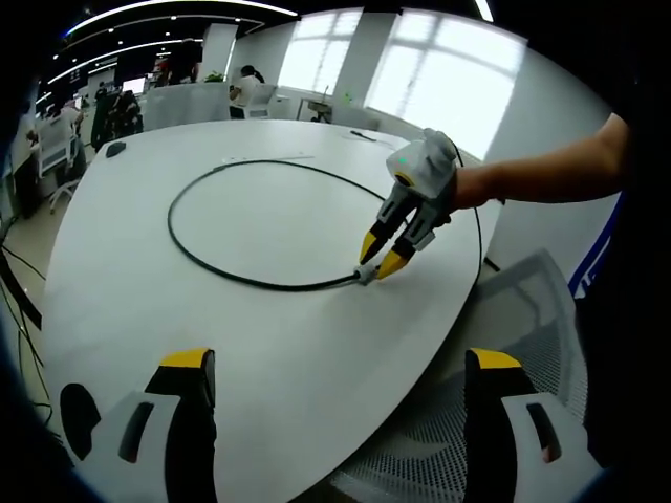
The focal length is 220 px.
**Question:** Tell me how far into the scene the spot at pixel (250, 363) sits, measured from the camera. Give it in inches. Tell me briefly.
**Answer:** Roughly 7.1 in from the viewpoint.

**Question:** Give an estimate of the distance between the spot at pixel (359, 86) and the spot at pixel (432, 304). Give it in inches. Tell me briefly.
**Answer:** The distance is about 134.4 in.

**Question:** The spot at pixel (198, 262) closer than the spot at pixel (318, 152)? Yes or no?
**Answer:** yes

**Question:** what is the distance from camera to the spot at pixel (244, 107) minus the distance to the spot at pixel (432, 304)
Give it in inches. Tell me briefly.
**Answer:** I'd say 75.9 in.

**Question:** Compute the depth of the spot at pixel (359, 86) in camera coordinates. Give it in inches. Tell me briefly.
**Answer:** 101.3 in.

